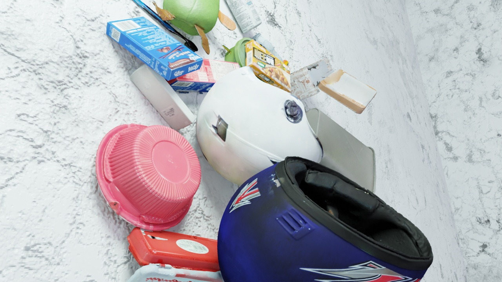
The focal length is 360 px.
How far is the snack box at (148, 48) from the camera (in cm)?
64.1
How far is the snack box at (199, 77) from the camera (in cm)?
76.1
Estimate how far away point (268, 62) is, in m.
0.876
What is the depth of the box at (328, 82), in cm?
99.8
